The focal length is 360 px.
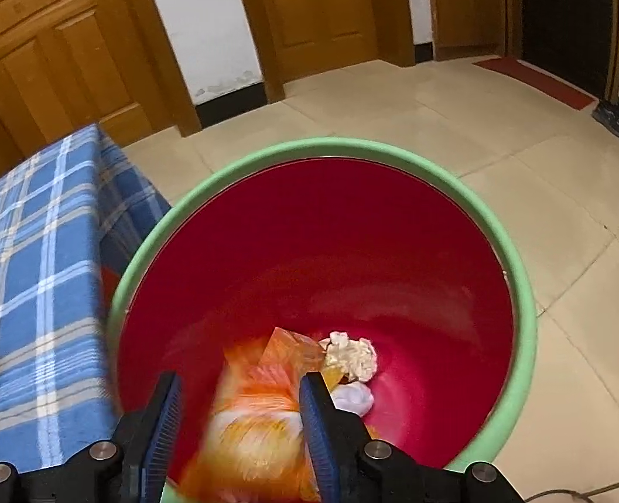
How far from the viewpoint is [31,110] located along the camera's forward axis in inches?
48.76

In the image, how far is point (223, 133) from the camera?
150.3 centimetres

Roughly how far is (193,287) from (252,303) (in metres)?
0.072

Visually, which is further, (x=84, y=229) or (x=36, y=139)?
(x=36, y=139)

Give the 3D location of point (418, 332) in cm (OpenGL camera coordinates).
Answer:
(10.5, -7.4, -32.6)

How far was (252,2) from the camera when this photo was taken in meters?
1.306

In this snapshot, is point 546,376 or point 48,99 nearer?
point 546,376

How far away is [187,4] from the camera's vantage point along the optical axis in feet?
3.861

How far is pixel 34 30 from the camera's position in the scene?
1.026 metres

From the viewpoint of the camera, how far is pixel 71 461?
56mm

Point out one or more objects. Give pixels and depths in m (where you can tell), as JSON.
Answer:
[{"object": "crumpled cream wad", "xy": [349, 353], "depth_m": 0.368}, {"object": "orange wrapper", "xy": [291, 348], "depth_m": 0.340}, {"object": "white wad", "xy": [352, 397], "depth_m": 0.334}, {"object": "blurred orange snack packet", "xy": [259, 433]}]

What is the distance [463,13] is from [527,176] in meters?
1.475

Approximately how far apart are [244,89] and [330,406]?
5.529 feet

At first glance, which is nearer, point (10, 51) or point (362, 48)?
point (10, 51)

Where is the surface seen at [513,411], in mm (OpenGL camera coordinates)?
(82, -58, -114)

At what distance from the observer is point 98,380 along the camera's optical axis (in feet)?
0.432

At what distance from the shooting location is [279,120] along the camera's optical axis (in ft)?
4.981

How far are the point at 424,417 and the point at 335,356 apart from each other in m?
0.113
